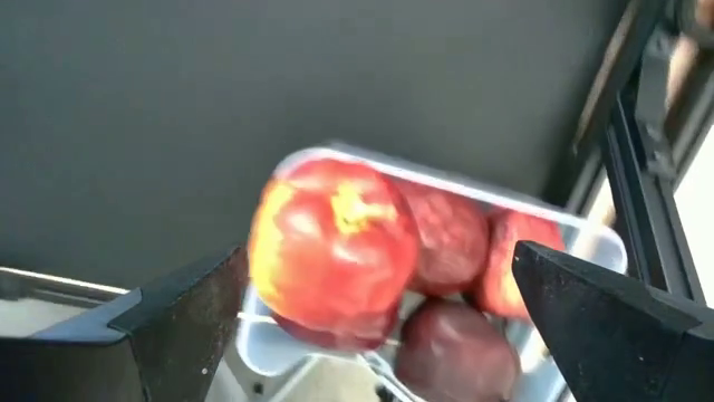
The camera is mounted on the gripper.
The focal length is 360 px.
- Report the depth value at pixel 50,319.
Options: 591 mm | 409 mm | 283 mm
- 283 mm
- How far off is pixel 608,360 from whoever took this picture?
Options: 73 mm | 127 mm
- 73 mm
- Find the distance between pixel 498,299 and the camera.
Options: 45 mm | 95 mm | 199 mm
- 199 mm
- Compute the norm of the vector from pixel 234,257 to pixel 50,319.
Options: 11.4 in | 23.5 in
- 11.4 in
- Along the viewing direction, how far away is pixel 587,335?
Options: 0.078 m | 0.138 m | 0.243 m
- 0.078 m
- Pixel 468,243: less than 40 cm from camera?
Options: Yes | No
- Yes
